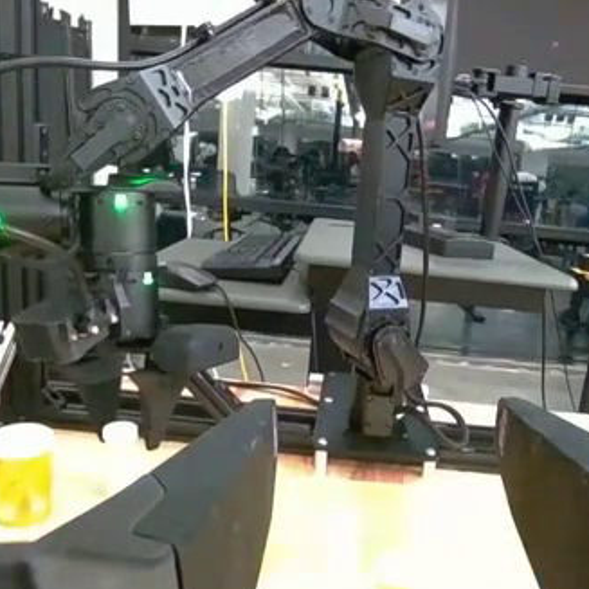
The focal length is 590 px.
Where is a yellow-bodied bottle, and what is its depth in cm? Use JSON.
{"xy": [18, 472], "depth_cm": 42.1}
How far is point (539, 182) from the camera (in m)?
3.456
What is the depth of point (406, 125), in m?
0.511
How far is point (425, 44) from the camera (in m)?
0.479
